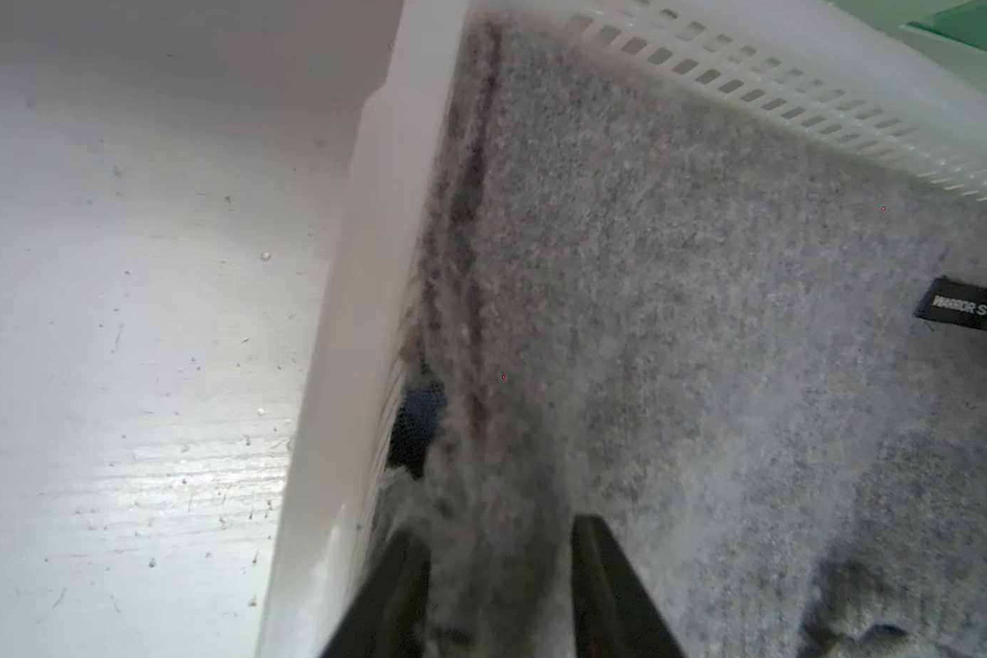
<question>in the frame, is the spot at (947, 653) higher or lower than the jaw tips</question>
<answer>Lower.</answer>
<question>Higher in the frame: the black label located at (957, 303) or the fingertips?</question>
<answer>The black label located at (957, 303).</answer>
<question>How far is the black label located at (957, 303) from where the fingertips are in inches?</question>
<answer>7.8 inches.</answer>
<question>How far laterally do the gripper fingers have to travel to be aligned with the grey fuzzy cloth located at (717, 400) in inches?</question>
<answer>2.4 inches to the right.</answer>
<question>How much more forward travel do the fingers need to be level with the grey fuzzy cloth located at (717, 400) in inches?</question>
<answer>1.7 inches.</answer>
